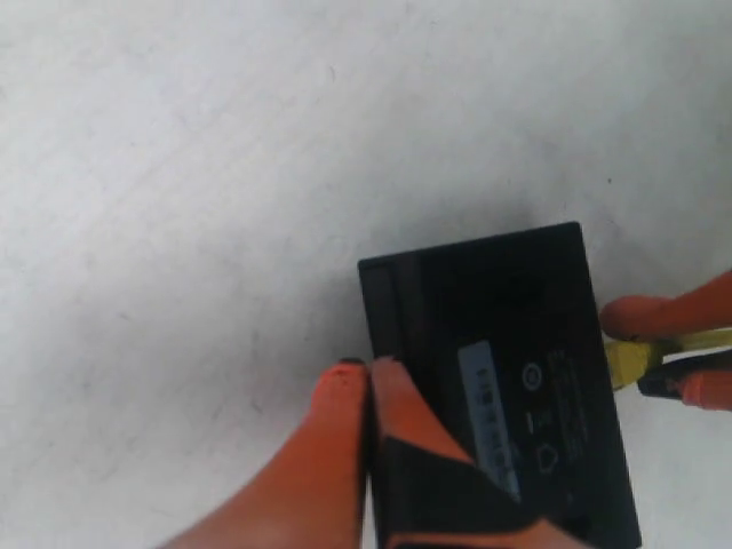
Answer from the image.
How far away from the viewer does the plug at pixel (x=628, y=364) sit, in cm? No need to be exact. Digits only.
16
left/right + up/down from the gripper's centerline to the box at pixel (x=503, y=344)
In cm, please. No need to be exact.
right 3 and up 1
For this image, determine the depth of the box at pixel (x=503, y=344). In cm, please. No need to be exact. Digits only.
13
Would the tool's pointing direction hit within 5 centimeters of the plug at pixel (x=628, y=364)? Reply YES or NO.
NO
